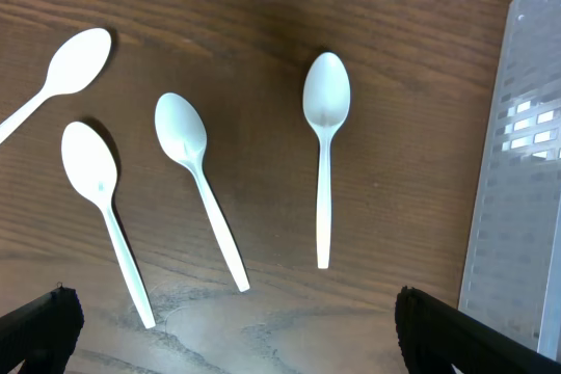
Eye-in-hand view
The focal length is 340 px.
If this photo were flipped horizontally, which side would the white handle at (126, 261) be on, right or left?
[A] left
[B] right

B

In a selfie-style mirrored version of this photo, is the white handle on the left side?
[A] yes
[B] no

B

